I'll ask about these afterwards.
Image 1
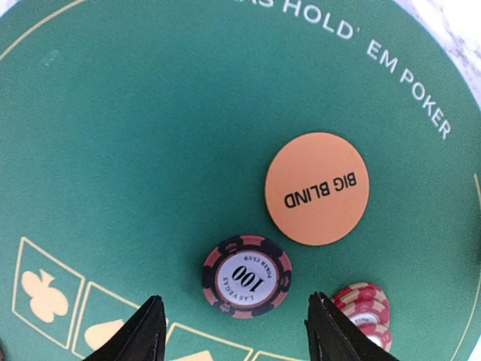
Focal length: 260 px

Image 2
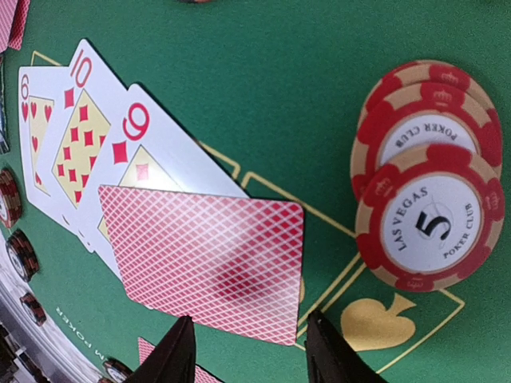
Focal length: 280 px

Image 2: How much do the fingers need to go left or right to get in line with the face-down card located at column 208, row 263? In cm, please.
The arm's lateral step to align the jaws with the face-down card located at column 208, row 263 is 1.6 centimeters to the left.

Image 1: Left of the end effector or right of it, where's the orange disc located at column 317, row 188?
To line up with the orange disc located at column 317, row 188, the gripper must shift right.

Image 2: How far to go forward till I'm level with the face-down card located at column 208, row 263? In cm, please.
The forward distance from the fingertips along the tool axis to the face-down card located at column 208, row 263 is 1.6 centimeters.

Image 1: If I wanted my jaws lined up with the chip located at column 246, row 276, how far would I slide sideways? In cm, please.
Lining my fingers up with the chip located at column 246, row 276 takes a sideways move of 0.4 centimeters to the right.

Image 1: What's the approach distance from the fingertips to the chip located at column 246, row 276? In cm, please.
The fingertips would come level with the chip located at column 246, row 276 after a forward move of 1.6 centimeters.

